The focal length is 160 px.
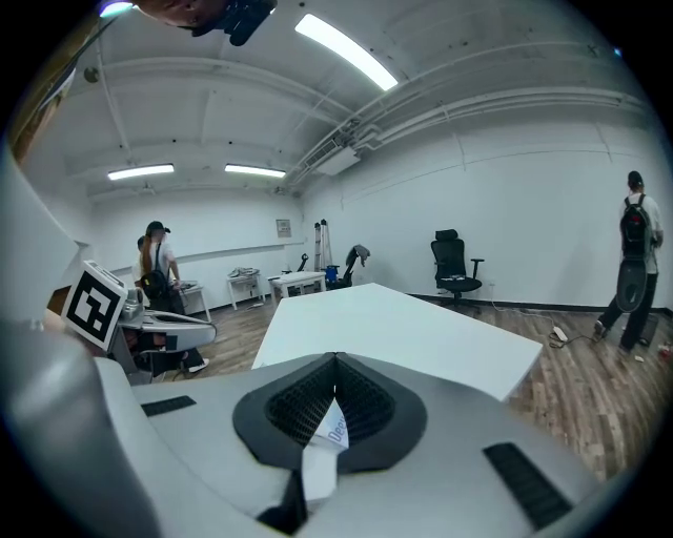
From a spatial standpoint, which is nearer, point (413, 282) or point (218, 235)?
point (413, 282)

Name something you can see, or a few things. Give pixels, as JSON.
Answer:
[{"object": "pack", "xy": [331, 425]}]

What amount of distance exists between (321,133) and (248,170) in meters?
1.647

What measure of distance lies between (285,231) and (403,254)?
343.9 centimetres

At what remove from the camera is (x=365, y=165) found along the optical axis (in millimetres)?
3012

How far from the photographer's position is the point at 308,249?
502.2 cm

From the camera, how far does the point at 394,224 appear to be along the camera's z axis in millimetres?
2826

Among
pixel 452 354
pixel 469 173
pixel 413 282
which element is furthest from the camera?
pixel 413 282

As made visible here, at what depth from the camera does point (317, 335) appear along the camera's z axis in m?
0.471

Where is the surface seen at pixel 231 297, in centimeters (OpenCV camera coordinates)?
(-251.3, 60.1, 335.8)

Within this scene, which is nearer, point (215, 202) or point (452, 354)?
point (452, 354)

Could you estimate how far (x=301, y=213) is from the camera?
4.939m

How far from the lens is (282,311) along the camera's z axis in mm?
709

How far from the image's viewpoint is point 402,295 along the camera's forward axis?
76.6cm

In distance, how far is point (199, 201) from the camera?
292.4 cm

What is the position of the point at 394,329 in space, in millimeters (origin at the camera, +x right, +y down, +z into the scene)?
(181, 176, 458)

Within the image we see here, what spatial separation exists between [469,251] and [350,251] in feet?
6.479

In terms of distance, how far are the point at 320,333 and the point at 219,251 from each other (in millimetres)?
4124
